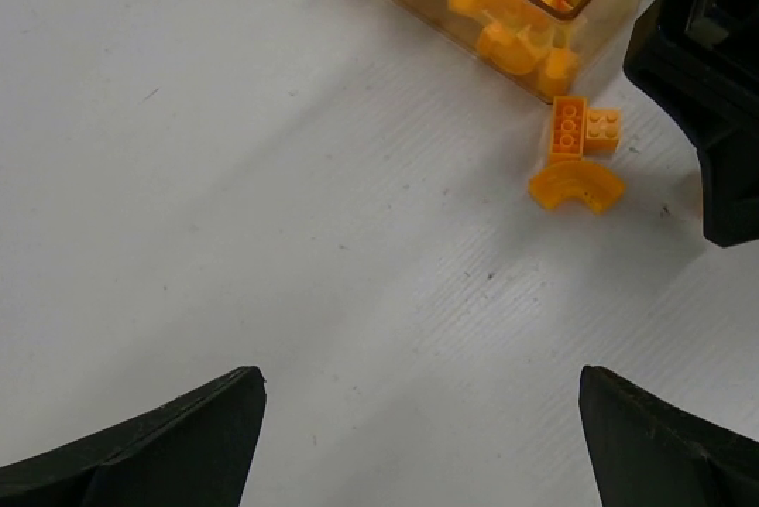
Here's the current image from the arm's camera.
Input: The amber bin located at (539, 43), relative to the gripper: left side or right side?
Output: My answer: right.
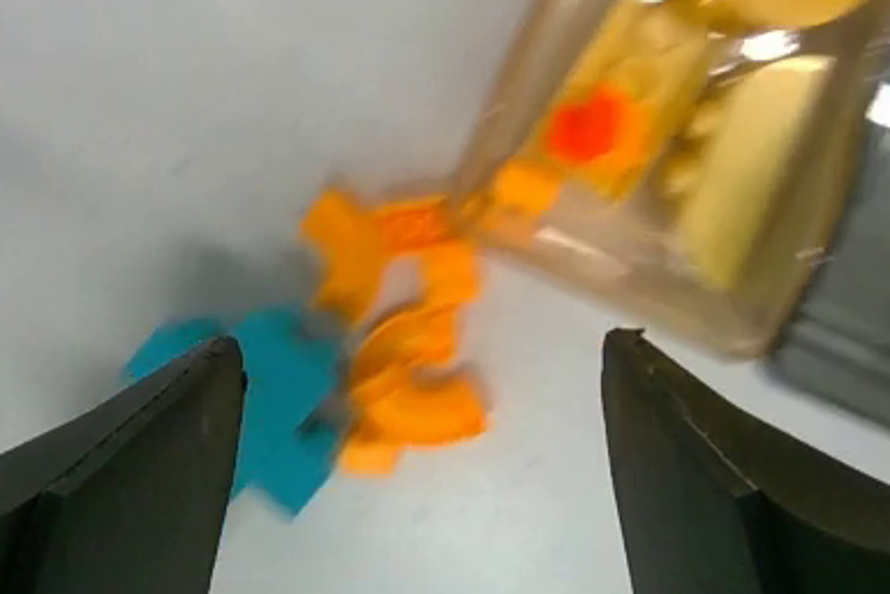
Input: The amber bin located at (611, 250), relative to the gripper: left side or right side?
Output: My answer: right.
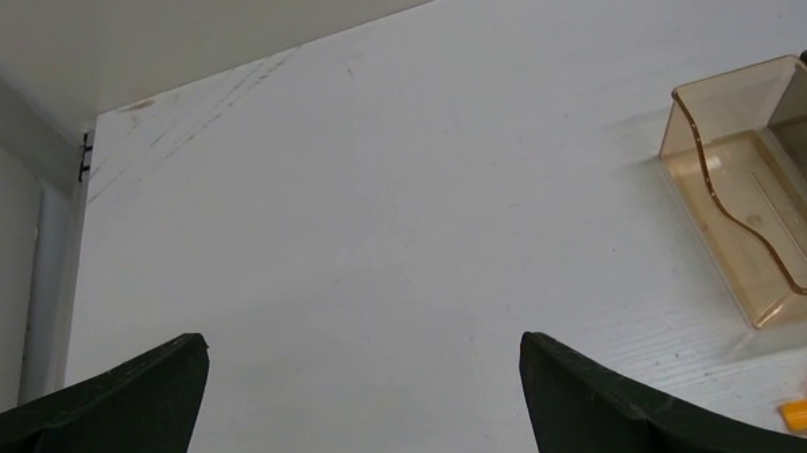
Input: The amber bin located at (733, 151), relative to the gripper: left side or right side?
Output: My answer: right.
